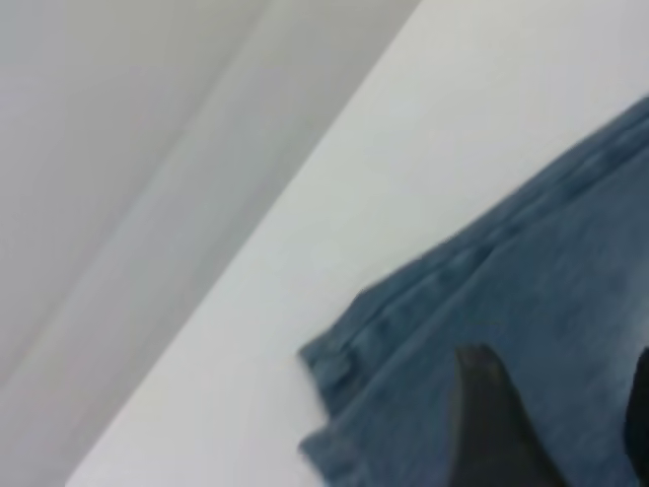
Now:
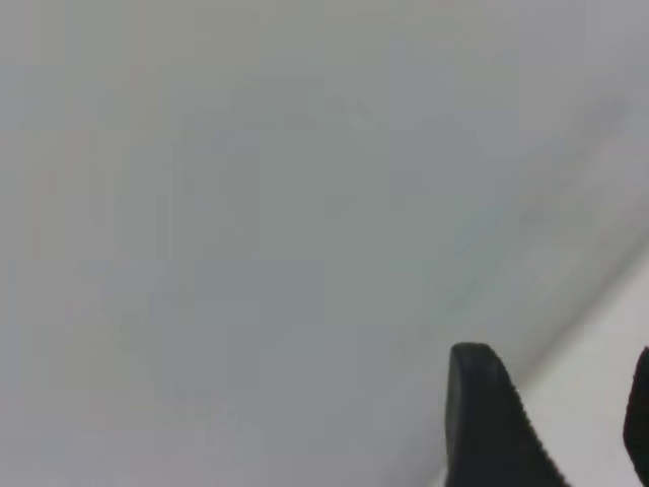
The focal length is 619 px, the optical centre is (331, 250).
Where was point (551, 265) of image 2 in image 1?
[248, 107]
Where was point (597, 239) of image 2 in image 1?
[302, 66]
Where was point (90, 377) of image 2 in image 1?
out of view
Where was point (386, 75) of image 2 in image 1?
out of view
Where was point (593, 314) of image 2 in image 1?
[304, 164]
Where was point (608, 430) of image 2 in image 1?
[318, 307]
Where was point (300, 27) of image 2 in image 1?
out of view
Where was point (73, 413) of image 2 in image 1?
out of view
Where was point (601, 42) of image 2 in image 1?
out of view
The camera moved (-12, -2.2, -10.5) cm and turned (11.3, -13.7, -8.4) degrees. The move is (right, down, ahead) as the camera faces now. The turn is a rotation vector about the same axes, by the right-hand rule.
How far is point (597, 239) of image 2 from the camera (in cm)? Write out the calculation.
In image 1: (302, 66)
Lens distortion: small
Without the rotation = (302, 66) rotated by (-11.3, 13.7, 8.4) degrees = (468, 199)
Shift in x = 468 - 597 = -129 px
Pixels from centre = 468 - 331 = 137 px
Depth = (focal length × move right - pixels from centre × move ahead) / shift = (619 × (-12) - 137 × (-10.5)) / (-129) = (-7428 - (-1438.5)) / (-129) = -5989.5 / (-129) = 46.4 cm
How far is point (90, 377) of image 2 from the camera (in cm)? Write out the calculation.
In image 1: out of view, so can't triangulate
Depth ≈ 34.9 cm
